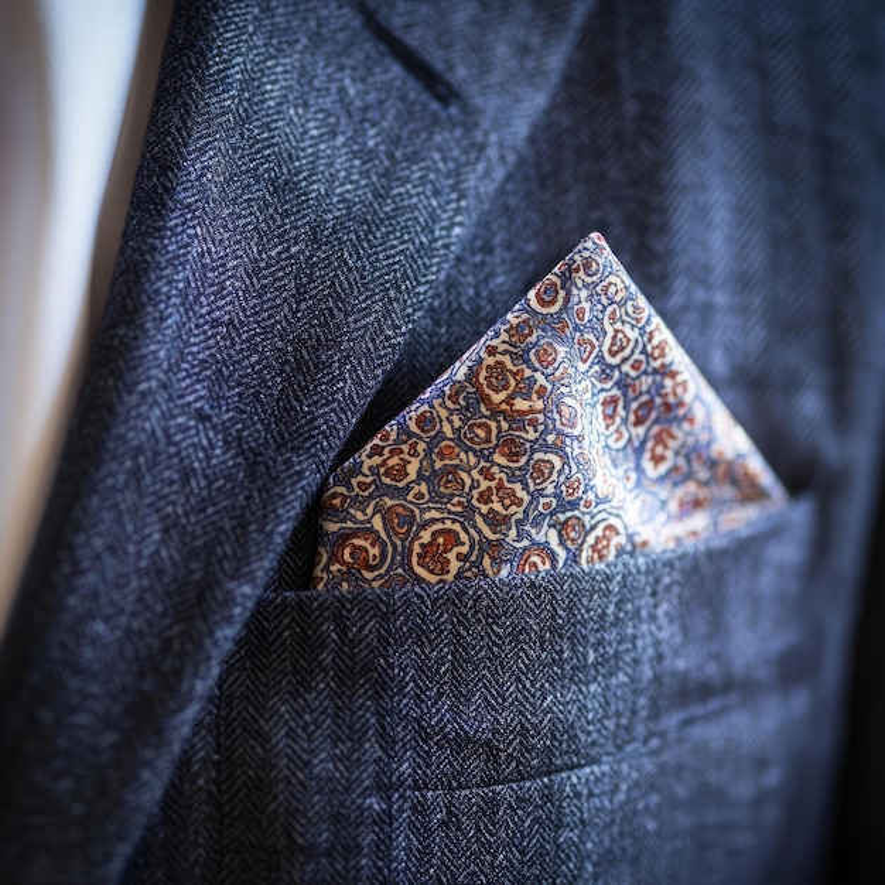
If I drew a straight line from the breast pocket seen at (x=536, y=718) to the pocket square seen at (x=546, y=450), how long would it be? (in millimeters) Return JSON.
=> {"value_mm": 46}
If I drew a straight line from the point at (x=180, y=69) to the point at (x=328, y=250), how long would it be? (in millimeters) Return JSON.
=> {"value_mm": 38}
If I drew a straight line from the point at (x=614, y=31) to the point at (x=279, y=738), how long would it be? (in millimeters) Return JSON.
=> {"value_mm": 152}
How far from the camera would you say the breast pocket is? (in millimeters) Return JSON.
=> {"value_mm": 217}
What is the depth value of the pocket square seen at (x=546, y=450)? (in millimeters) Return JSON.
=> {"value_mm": 213}
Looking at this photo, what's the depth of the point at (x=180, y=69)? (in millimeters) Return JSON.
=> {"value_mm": 210}
